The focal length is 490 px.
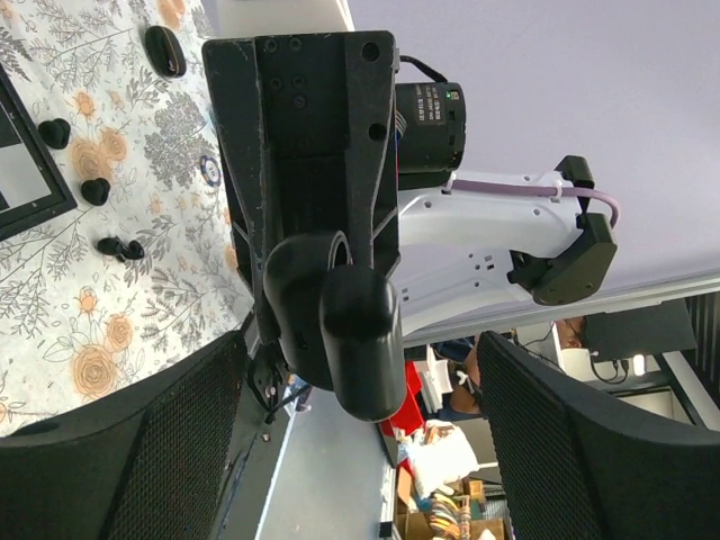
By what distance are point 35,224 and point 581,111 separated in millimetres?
751

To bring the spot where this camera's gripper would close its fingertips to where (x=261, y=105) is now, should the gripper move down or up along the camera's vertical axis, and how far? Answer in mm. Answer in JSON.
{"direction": "up", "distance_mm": 86}

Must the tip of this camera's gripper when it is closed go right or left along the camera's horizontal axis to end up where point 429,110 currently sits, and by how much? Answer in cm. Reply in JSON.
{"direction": "right", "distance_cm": 4.0}

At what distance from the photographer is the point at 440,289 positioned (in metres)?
0.524

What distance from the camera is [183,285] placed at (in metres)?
0.497

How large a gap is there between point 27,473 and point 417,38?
784mm

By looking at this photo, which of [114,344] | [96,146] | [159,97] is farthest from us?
[159,97]

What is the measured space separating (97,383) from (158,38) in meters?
0.368

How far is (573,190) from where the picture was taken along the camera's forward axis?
404 mm

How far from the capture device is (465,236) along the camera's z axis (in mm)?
394

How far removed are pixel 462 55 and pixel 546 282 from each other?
0.452 m

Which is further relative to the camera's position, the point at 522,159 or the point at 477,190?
the point at 522,159

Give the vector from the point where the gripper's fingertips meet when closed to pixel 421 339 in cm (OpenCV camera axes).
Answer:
(11.5, 11.1, 76.3)

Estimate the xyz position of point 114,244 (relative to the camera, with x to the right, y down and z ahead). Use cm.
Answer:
(-20.2, -2.1, 40.0)

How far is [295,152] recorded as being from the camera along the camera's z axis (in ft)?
0.705

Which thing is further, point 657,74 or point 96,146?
point 657,74

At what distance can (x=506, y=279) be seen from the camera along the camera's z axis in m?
0.477

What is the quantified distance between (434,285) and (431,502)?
3.336 metres

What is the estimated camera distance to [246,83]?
192 millimetres

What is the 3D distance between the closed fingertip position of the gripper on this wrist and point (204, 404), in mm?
54

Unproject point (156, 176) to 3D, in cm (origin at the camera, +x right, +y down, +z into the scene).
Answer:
(-20.5, -9.5, 49.4)

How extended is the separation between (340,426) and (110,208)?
0.538 metres

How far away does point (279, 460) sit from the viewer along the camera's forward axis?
59.2cm

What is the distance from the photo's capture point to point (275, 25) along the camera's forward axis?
0.207 m

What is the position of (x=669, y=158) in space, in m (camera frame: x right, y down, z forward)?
(0.513, -0.185, 0.784)

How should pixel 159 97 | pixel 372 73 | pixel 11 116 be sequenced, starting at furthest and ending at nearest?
pixel 159 97, pixel 11 116, pixel 372 73

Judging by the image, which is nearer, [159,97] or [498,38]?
[159,97]
